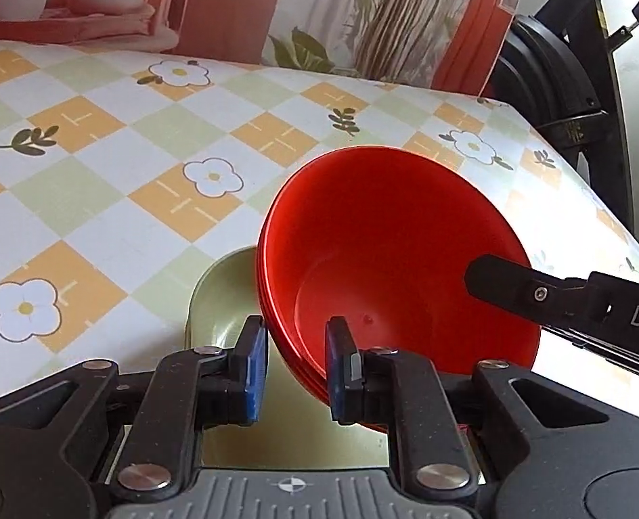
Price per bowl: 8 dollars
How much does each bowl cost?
8 dollars
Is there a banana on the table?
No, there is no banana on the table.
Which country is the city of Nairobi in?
Nairobi is in Kenya.
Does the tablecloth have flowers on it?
Yes, the tablecloth is printed with white flowers.
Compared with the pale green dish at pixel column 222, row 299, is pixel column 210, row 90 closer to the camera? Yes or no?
No
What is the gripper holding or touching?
The gripper has the rim of the red bowls between its fingers.
